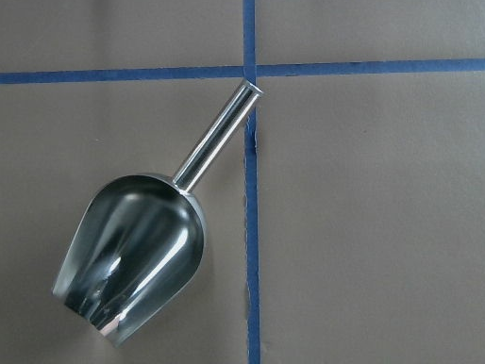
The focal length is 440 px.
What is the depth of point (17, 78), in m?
0.388
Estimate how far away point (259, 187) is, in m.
0.369
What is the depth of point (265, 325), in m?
0.362
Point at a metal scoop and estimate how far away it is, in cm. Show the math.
Pixel: (131, 259)
Edge pixels: (81, 315), (260, 89)
Size in the image = √((260 − 81)² + (315 − 89)²) = 288 px
True size ≈ 23.4 cm
Depth = focal length × true size ÷ size in the image = 440 × 23.4 ÷ 288 = 35.8 cm
